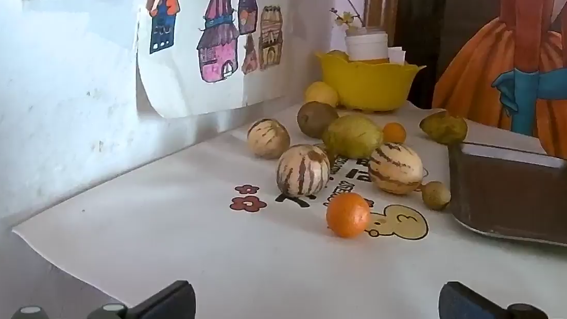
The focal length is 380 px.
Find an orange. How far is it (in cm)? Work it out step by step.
Position in the image: (347, 215)
Endpoints: (325, 215), (371, 215)
Span in the image = 371 − 325 = 46 px
True span ≈ 3.4 cm
Distance from the camera = focal length × true span ÷ span in the image = 380 × 3.4 ÷ 46 = 28.1 cm
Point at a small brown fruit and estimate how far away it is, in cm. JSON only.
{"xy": [436, 194], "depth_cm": 34.2}
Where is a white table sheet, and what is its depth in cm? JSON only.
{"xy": [211, 247], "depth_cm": 25.8}
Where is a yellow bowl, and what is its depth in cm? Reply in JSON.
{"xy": [368, 83], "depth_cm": 66.8}
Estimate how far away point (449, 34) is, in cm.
93.2
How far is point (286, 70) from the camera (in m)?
0.64
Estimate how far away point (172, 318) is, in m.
0.11
